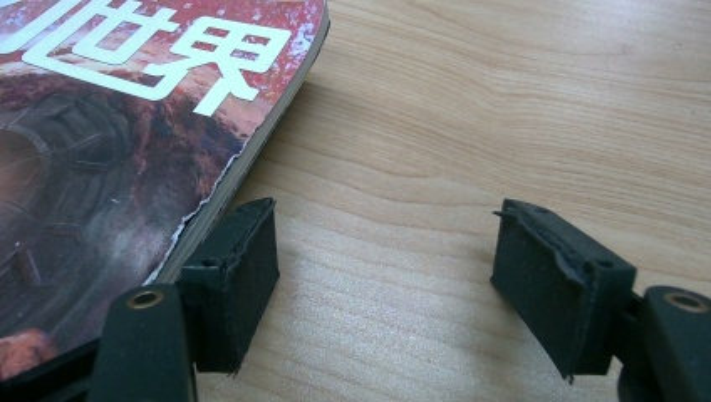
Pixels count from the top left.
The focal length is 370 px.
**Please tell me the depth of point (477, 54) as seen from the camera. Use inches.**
Roughly 6.1 in.

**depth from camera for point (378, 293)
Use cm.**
Roughly 10.4 cm.

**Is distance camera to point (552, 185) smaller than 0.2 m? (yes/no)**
Yes.

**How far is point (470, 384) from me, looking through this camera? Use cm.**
Roughly 9.2 cm.

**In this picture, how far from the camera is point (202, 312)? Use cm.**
Roughly 6.5 cm.

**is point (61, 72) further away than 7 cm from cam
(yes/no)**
Yes.

